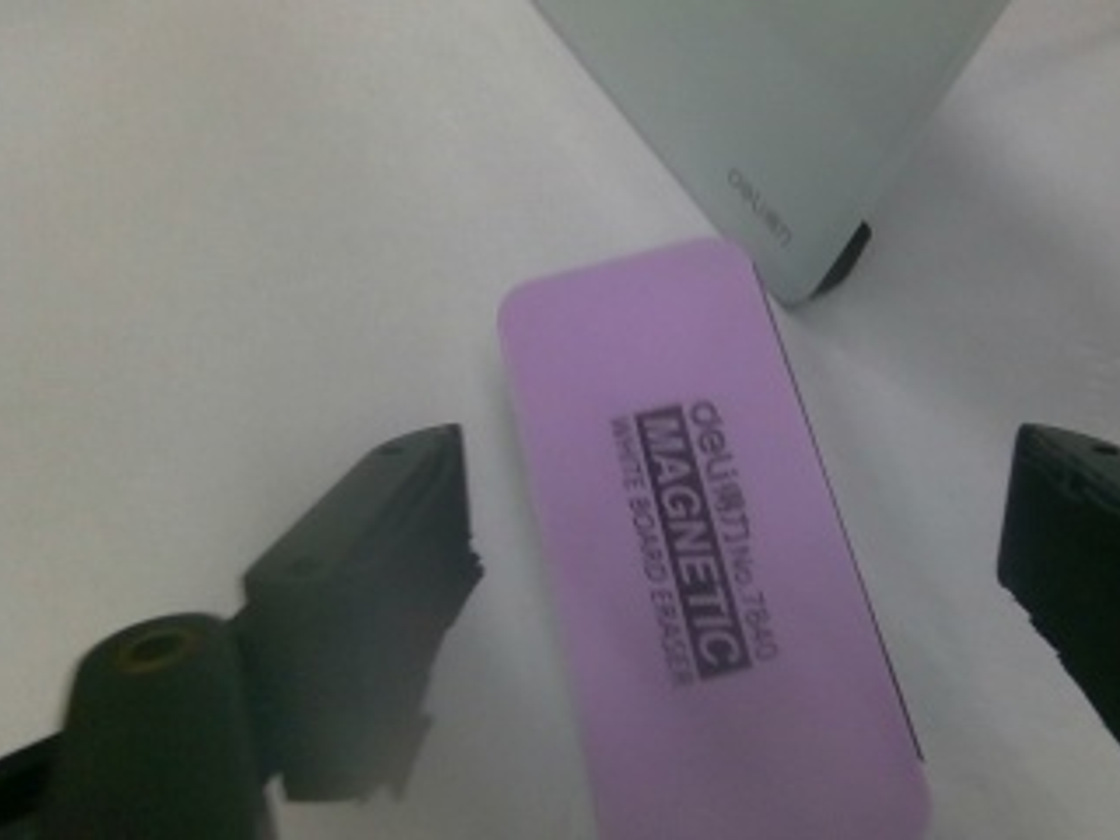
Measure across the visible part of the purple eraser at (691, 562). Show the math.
Real size ≈ 4.8 cm
Edge pixels: (555, 589), (840, 533)
Size in pixels = sqrt((840 - 555)^2 + (589 - 533)^2) = 290 px
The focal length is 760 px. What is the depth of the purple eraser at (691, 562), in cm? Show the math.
Distance from the camera = focal length * real size / size in pixels = 760 * 4.8 / 290 = 12.6 cm
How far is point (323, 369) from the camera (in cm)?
17.0
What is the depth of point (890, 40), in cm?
12.6
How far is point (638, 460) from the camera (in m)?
0.13
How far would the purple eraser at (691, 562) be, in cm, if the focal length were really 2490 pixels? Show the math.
Distance from the camera = focal length * real size / size in pixels = 2490 * 4.8 / 290 = 41.2 cm
